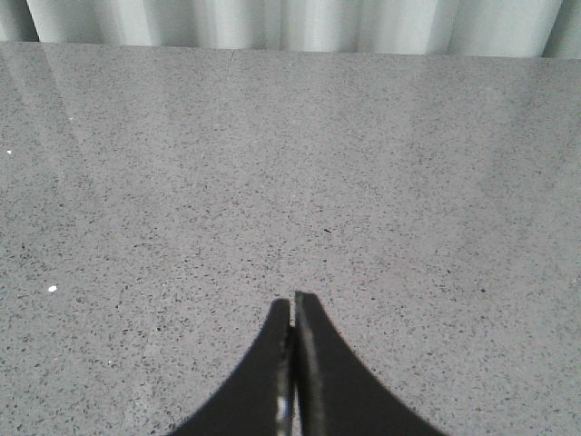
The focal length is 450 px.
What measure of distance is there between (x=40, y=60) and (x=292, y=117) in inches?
14.08

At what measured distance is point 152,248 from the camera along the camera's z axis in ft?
1.166

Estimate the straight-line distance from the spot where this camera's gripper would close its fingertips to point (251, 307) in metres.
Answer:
0.205

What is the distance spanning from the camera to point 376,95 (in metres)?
0.547

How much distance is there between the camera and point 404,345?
29.7 centimetres

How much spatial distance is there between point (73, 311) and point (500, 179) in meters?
0.384

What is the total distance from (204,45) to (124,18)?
11.3 cm

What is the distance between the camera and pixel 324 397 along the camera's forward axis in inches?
2.78

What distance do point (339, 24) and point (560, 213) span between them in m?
0.383

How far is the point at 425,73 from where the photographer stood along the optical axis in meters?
0.594

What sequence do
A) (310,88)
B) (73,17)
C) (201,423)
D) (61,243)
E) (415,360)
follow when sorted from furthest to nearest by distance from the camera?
(73,17)
(310,88)
(61,243)
(415,360)
(201,423)

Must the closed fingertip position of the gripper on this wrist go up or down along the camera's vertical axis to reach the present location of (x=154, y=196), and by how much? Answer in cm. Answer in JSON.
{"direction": "up", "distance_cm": 4.2}

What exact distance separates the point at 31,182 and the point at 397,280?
0.336 meters

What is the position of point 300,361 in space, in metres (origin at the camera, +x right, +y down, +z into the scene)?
(0.003, 0.031, 0.089)

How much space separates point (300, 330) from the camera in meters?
0.094

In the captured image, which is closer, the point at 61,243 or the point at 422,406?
the point at 422,406

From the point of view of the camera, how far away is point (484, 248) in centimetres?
36.3

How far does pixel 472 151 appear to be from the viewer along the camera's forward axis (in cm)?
46.3

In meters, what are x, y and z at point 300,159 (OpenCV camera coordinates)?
(0.012, -0.048, 0.448)

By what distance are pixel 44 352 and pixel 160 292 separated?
0.079 m

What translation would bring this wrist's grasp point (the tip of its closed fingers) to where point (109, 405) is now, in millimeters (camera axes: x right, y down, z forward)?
(-108, 84, 148)

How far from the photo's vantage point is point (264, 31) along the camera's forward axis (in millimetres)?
641

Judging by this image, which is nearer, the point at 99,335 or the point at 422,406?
the point at 422,406

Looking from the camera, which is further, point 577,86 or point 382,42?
point 382,42

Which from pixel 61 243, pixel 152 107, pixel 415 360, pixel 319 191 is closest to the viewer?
pixel 415 360

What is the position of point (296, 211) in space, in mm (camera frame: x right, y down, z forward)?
(8, 3, 391)

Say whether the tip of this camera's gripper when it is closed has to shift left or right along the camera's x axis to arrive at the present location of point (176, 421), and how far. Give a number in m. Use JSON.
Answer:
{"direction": "left", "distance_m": 0.067}
